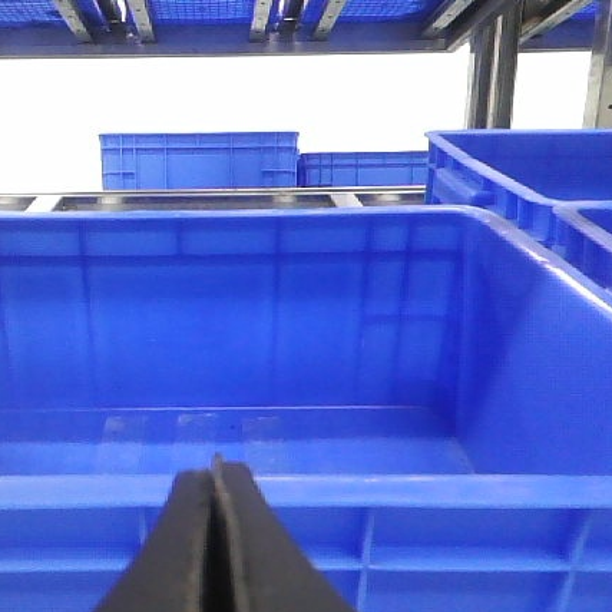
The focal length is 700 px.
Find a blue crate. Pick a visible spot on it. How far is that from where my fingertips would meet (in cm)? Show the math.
Where the fingertips would meet: pixel (213, 519), depth ≈ 11.7 cm
Blue crate: pixel (242, 158), depth ≈ 145.7 cm
Forward = object depth - fingertip depth = 145.7 - 11.7 = 134.0 cm
Right of the fingertips ≈ 7.0 cm
Down from the fingertips ≈ -38.5 cm
Distance = √(forward² + right² + down²) = √(134.0² + 7.0² + (-38.5)²) = 139.6 cm
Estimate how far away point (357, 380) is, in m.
0.534
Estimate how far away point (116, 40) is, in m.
1.931
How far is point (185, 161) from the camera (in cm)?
145.7
